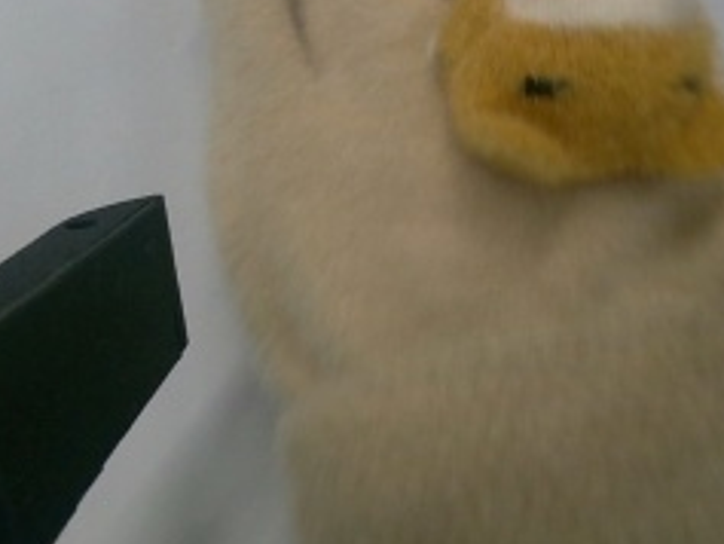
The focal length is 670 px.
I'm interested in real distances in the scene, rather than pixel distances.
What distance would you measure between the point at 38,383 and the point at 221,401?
2.77 inches

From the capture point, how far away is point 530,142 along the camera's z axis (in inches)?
4.49

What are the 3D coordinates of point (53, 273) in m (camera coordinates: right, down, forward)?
(-0.029, 0.000, 0.069)

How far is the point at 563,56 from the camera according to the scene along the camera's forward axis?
4.67 inches

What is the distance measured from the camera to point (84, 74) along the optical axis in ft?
0.525

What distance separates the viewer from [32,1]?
16.7 cm

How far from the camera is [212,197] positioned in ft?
0.484

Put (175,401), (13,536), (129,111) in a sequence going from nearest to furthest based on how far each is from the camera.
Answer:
(13,536), (175,401), (129,111)

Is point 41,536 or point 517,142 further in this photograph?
point 517,142

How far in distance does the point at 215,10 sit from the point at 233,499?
10.7 cm

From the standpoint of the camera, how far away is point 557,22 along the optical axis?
12.0 centimetres

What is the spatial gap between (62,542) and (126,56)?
0.338 ft

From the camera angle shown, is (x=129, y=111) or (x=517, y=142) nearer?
(x=517, y=142)

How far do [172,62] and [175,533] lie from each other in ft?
0.334

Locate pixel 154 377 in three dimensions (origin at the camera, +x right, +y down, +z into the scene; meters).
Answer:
(-0.024, 0.012, 0.084)

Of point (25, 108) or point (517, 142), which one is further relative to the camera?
point (25, 108)

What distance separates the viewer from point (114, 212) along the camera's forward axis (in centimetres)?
8.1

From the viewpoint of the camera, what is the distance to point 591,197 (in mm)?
114

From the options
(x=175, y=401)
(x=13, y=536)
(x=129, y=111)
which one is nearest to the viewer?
(x=13, y=536)

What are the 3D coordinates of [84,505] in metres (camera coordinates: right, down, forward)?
(-0.049, 0.042, 0.130)

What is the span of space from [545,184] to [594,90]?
2.1cm

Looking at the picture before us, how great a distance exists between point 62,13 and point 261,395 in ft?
0.341

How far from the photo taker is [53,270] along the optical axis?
0.069 m
